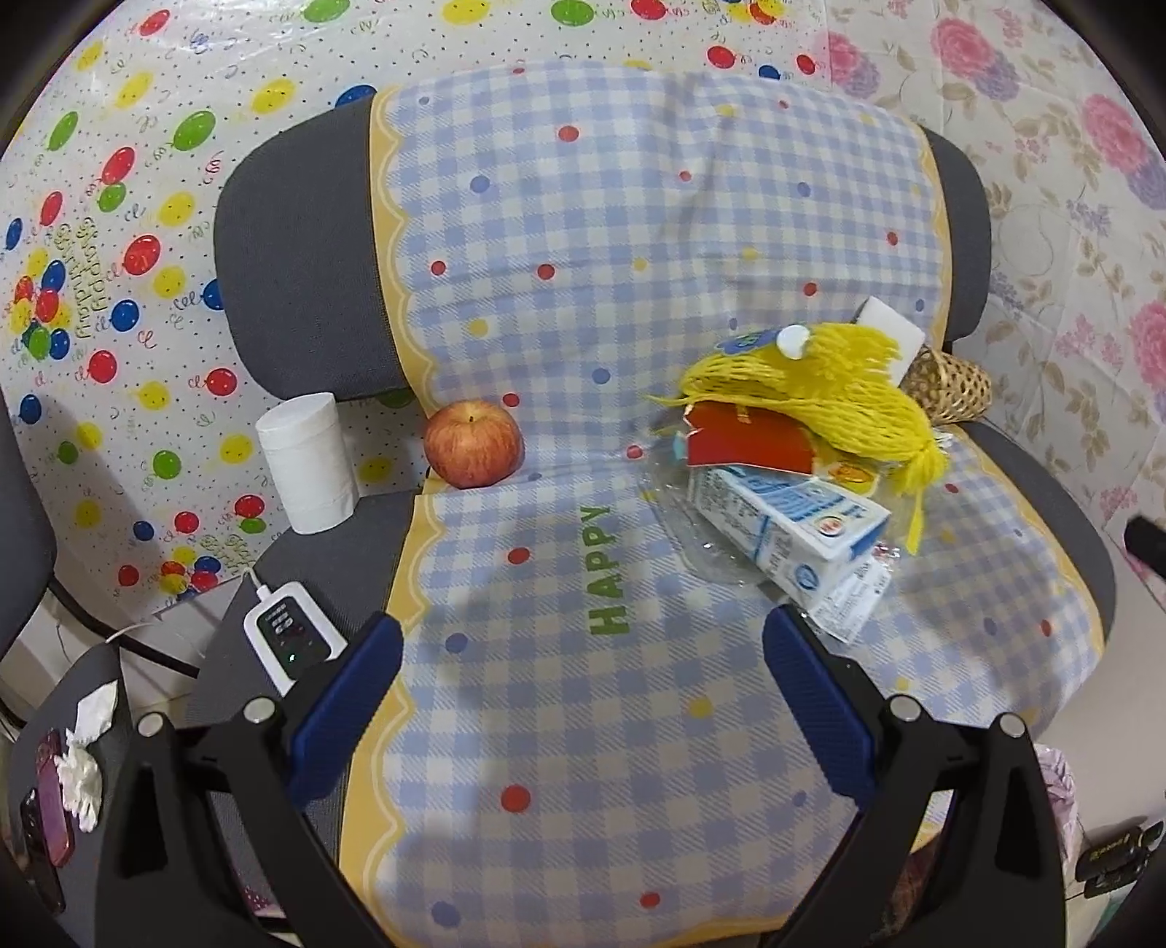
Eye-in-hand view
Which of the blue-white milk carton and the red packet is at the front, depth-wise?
the blue-white milk carton
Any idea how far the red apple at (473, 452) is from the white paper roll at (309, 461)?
138 mm
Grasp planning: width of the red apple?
80 mm
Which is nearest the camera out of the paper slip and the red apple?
the paper slip
